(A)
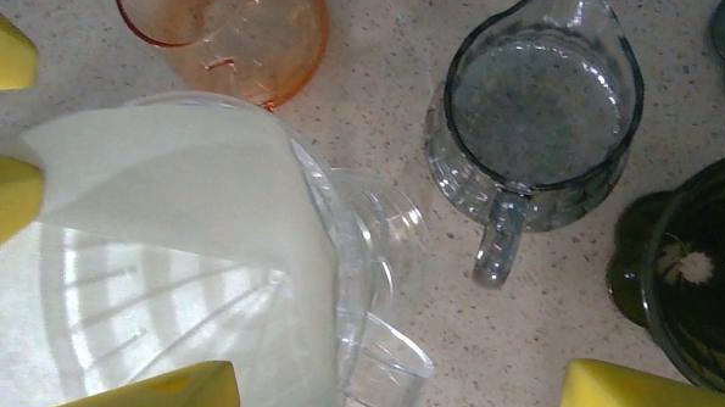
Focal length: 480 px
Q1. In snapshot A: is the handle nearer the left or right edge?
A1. Right

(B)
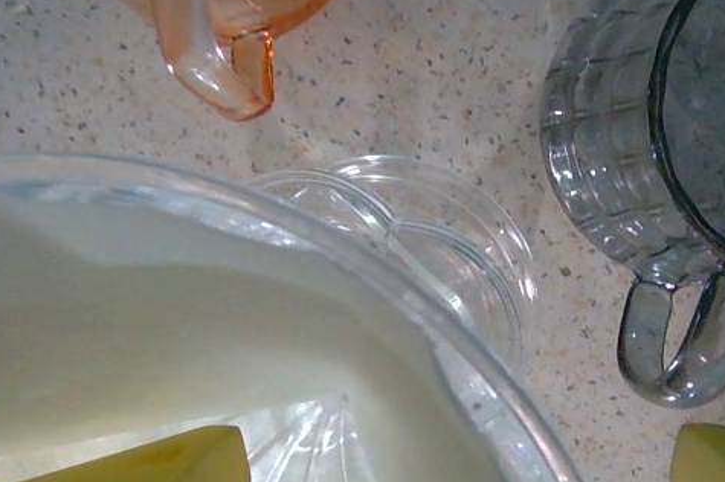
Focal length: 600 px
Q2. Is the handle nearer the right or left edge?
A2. Left

